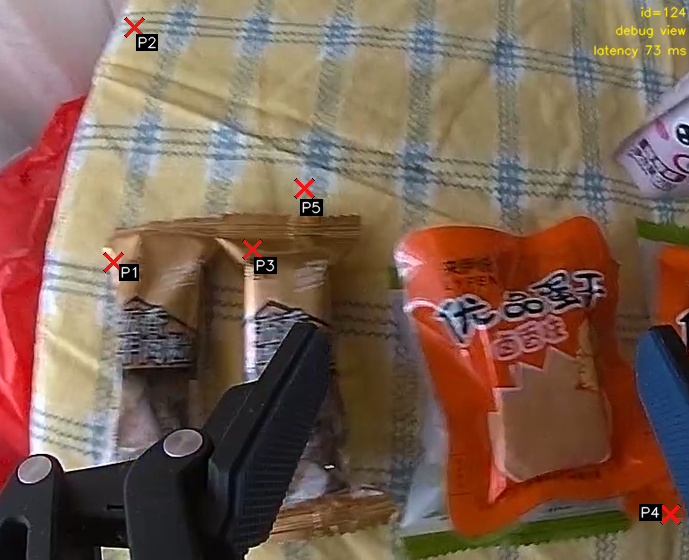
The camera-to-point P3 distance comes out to 14.6cm.
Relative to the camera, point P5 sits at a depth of 16.2cm.
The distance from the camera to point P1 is 14.8cm.
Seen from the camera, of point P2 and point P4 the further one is point P2.
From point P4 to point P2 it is 23.6cm.
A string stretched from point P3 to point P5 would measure 2.8cm.
